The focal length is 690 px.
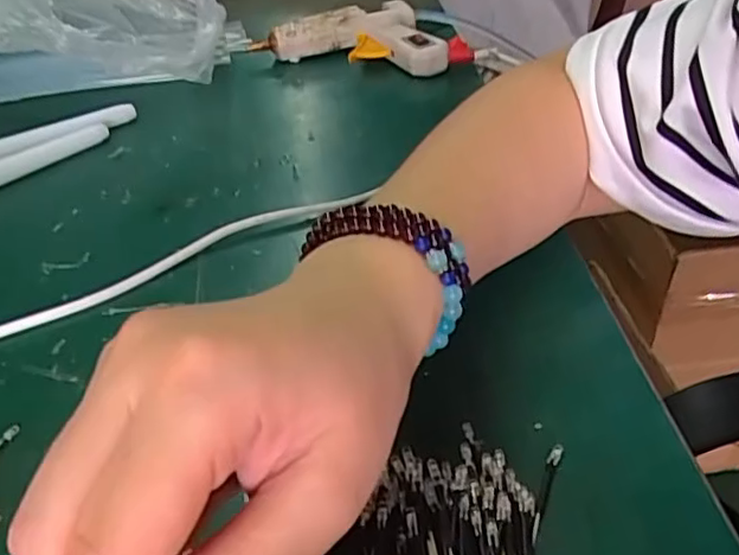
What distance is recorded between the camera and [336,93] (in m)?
0.515

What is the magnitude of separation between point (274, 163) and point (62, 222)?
0.128 m

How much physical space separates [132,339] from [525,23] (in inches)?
39.37

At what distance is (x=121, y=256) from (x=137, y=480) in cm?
24.8

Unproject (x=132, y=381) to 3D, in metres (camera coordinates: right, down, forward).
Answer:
(-0.049, 0.021, 0.143)

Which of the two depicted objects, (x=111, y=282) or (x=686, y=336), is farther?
(x=686, y=336)

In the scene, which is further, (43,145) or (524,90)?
(43,145)

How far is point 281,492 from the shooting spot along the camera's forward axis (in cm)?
15.1

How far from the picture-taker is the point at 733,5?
0.252 m

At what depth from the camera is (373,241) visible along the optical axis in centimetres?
21.5

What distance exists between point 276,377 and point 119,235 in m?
0.261

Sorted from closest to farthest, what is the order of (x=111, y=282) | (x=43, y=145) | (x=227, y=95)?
1. (x=111, y=282)
2. (x=43, y=145)
3. (x=227, y=95)

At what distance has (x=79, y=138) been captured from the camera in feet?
1.485

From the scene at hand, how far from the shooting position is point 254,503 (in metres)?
0.151

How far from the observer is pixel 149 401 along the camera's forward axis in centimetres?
13.6

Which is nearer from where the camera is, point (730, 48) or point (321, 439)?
point (321, 439)

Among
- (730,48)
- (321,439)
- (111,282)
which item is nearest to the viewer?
(321,439)

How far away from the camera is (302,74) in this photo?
1.790ft

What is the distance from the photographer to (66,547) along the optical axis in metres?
0.128

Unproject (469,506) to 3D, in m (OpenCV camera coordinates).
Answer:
(0.032, 0.073, 0.221)

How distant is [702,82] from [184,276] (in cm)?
25.1

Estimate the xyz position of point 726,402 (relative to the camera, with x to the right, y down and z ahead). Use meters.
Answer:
(0.234, 0.082, 0.450)

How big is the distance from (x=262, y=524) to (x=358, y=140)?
0.339m
